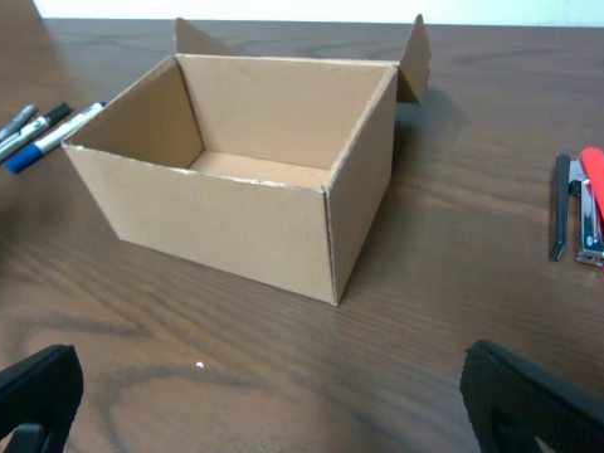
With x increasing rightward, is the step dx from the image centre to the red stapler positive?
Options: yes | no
yes
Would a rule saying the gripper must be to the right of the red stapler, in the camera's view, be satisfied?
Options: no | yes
no
